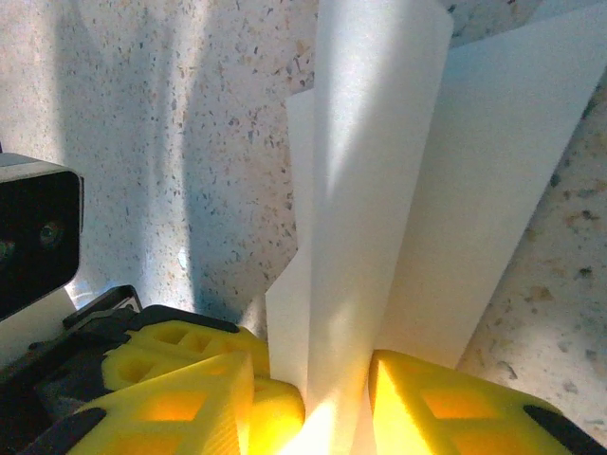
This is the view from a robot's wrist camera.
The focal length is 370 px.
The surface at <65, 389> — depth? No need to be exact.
Approx. 11 centimeters.
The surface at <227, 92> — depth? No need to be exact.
Approx. 13 centimeters.
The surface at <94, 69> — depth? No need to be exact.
Approx. 22 centimeters.
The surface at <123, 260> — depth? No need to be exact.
Approx. 24 centimeters.
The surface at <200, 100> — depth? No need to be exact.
Approx. 15 centimeters.
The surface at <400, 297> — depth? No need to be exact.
Approx. 10 centimeters.
